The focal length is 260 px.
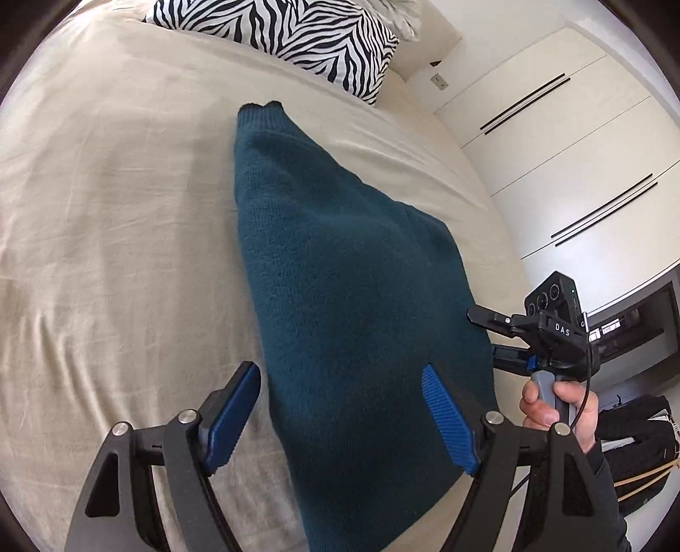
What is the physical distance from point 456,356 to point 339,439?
124mm

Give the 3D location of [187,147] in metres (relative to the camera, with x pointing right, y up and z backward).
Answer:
(-0.108, 0.103, -0.139)

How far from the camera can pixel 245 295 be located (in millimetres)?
132

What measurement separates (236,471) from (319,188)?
0.179 meters

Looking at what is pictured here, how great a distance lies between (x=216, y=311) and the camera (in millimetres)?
118

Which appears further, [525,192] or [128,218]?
[525,192]

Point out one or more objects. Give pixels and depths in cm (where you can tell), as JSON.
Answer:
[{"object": "teal knitted sweater", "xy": [349, 297], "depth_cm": 13.7}, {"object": "bed", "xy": [106, 221]}, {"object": "zebra-print pillow", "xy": [297, 38]}]

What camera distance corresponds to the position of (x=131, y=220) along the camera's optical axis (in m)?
0.101

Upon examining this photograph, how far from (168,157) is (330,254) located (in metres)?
0.129

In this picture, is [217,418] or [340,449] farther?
[340,449]

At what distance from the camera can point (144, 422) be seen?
75 millimetres

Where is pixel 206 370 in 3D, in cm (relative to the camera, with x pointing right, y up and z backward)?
(-6.1, -3.5, -10.3)

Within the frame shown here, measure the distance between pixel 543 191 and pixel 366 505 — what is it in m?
1.948

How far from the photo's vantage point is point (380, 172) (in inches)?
12.21

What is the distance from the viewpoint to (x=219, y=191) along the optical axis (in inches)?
5.72

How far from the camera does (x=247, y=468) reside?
9.4cm

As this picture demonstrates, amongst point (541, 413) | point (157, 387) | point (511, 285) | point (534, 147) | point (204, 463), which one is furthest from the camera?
point (534, 147)

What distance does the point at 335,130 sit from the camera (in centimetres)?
29.2
